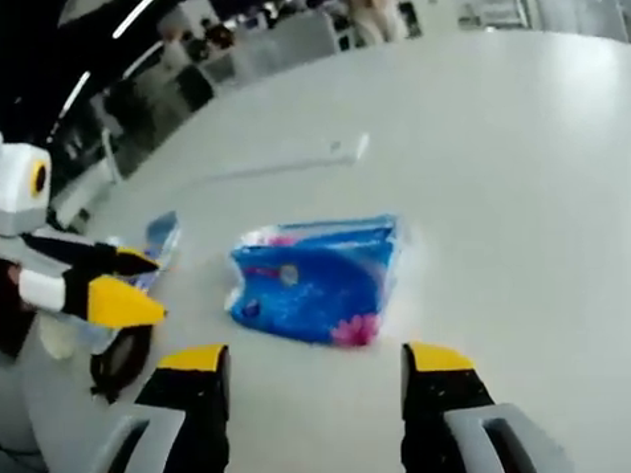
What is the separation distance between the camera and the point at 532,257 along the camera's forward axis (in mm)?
161

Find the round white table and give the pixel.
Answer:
[558,174]

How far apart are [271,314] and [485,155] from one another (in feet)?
0.83

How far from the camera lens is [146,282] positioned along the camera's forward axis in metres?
0.29

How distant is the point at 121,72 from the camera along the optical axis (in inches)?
115.05

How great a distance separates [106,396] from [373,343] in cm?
27.8

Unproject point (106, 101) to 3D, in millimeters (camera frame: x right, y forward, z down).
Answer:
(-3119, 2975, -1976)

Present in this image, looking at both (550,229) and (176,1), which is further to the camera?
(176,1)

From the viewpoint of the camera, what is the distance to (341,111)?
1.384 feet

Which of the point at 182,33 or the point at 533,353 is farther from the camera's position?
the point at 182,33

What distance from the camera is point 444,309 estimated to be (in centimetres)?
17.0

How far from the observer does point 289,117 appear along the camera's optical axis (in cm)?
48.7

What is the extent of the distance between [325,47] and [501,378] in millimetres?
1018

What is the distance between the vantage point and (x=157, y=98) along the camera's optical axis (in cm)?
314.6

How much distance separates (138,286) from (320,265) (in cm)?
23.8

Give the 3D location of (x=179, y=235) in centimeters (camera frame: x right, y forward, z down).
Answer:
(-18.2, 34.7, 0.0)

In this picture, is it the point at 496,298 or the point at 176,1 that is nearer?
the point at 496,298

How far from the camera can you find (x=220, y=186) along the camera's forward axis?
40.4 cm

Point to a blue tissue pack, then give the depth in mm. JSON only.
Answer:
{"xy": [320, 278], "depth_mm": 206}

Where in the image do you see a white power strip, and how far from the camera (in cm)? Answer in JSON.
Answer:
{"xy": [293, 163], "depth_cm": 36.2}
